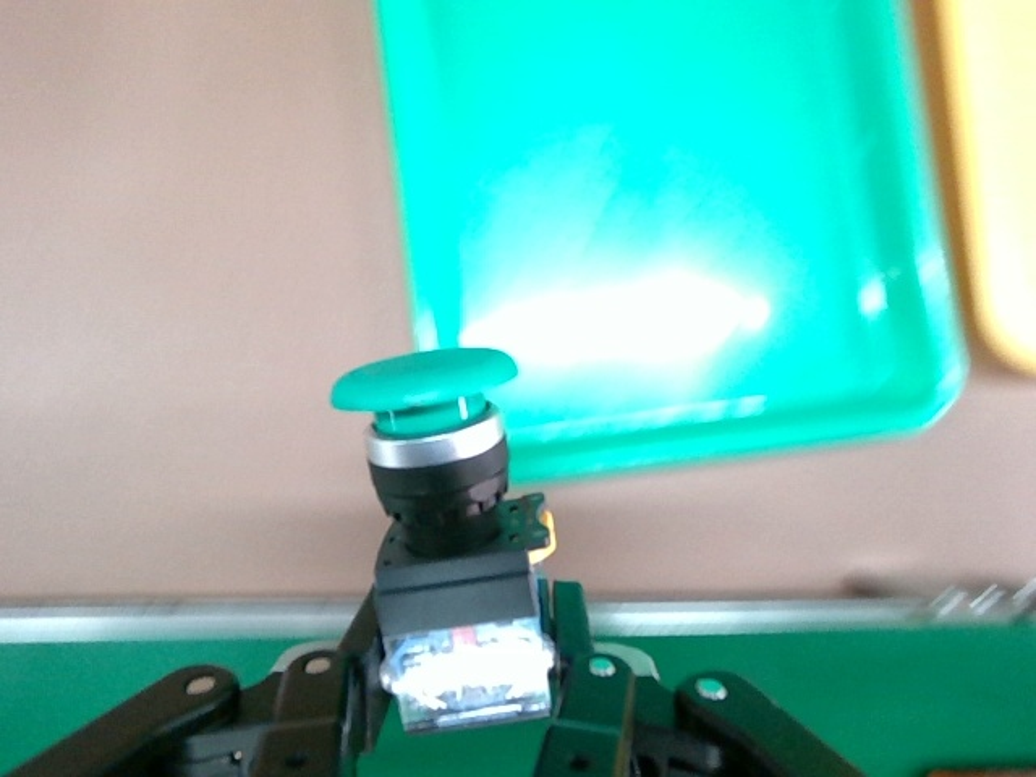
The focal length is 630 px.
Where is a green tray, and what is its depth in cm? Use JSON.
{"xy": [670, 201], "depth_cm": 32.1}
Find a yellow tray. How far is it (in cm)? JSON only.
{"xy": [988, 33], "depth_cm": 31.6}
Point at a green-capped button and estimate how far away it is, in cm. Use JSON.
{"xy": [426, 392], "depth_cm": 12.2}
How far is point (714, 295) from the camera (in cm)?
31.8
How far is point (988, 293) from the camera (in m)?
0.29
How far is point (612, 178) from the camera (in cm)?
32.3
